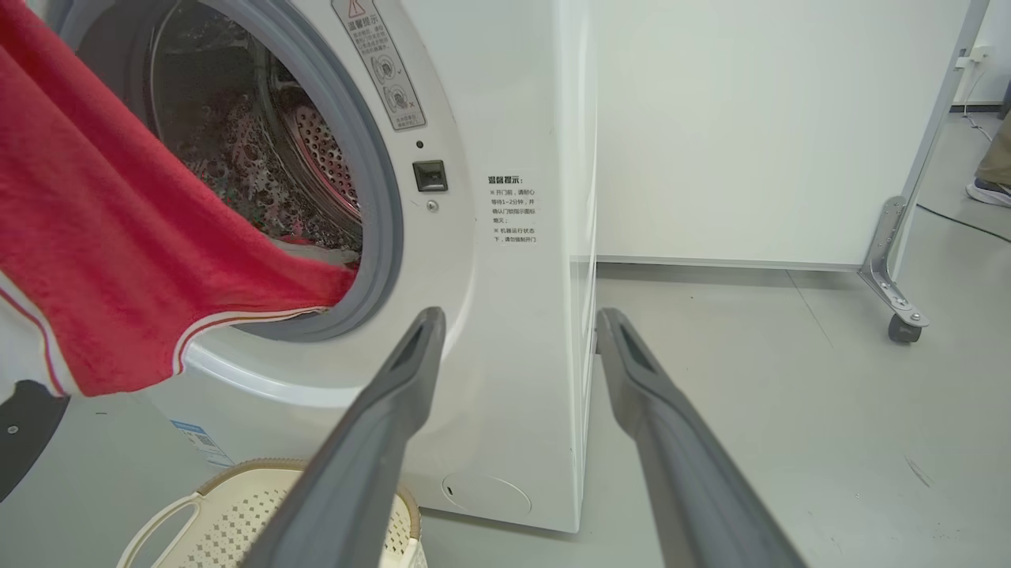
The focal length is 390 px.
What's your best estimate of how long the warning label at pixel (510,190) is? [centimeters] Just the number. 4.3
Estimate the distance from the camera to the caster wheel. [centimeters] Just the number. 64.6
Planning a pinch grasp on the warning label at pixel (510,190): how wide is it? [centimeters] Just the number. 2.9
Where along the depth axis is the washing machine, counting from the camera? [centimeters] Just the number. 23.9
From this vantage point, how far off is the warning label at pixel (510,190)? [centimeters] Just the number. 22.7
